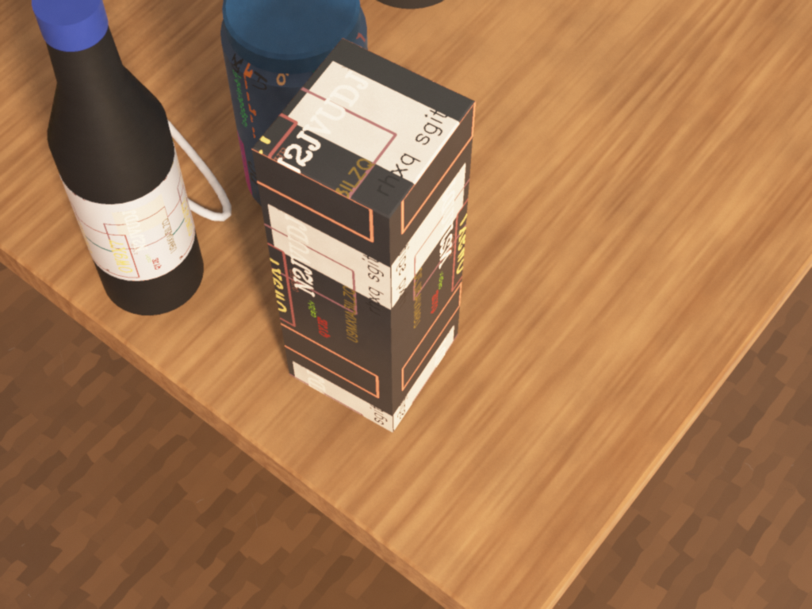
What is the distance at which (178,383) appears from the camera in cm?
74.4

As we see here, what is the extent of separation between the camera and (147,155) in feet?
2.123

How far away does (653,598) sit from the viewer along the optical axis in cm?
154.2

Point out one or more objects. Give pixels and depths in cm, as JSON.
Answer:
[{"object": "box", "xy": [367, 227], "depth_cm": 55.8}]

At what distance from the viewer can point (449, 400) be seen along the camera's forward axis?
0.738 metres

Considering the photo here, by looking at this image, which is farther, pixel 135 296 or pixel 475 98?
pixel 475 98

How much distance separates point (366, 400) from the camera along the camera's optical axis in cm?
71.1

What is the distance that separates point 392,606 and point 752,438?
0.494 metres

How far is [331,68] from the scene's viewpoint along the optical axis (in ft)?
1.900

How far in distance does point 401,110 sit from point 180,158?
0.287m

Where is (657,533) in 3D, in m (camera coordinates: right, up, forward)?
(0.301, -0.274, 1.581)

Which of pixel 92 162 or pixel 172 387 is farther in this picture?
pixel 172 387

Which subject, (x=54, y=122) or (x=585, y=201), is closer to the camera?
(x=54, y=122)

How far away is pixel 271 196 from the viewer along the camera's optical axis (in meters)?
0.583

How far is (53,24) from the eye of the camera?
571mm

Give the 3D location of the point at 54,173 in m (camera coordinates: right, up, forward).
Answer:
(-0.217, 0.081, 0.814)

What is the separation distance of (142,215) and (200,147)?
15.5 cm

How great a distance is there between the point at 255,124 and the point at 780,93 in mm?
348
